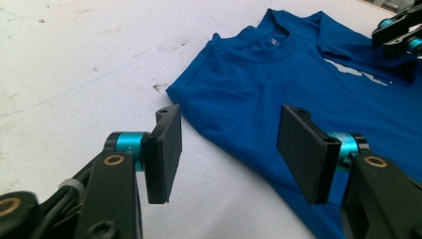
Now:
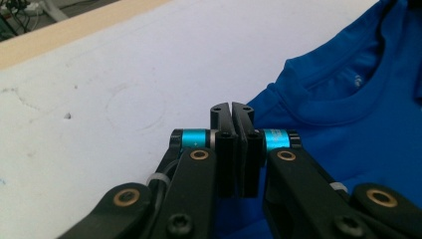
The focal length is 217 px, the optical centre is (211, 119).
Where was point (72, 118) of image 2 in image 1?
[45, 22]
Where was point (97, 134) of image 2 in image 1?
[66, 32]
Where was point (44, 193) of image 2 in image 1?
[23, 56]
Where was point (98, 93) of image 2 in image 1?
[67, 11]
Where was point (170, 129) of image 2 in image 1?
[124, 33]
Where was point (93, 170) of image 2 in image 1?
[63, 48]
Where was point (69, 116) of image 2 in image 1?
[42, 21]
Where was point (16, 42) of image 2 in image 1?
out of view
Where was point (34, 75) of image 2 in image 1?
out of view
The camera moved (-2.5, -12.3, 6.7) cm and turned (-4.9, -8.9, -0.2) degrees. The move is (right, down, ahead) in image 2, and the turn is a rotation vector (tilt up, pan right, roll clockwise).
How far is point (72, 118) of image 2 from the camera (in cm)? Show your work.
In image 1: (45, 22)
Lens distortion: small
Corrected for the turn = (45, 22) rotated by (4.9, 8.9, 0.2) degrees = (88, 9)
Parallax in y = 9 - 118 = -109 px
Pixels from centre = 9 - 119 = -110 px
Depth = (focal length * move down - pixels from centre * move ahead) / parallax = (217 * (-12.3) - (-110) * 6.7) / (-109) = (-2669.1 - (-737)) / (-109) = -1932.1 / (-109) = 17.7 cm
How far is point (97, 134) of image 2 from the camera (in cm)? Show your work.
In image 1: (66, 32)
Lens distortion: small
Corrected for the turn = (66, 32) rotated by (4.9, 8.9, 0.2) degrees = (107, 18)
Parallax in y = 18 - 134 = -116 px
Pixels from centre = 18 - 119 = -101 px
Depth = (focal length * move down - pixels from centre * move ahead) / parallax = (217 * (-12.3) - (-101) * 6.7) / (-116) = (-2669.1 - (-676.7)) / (-116) = -1992.4 / (-116) = 17.2 cm
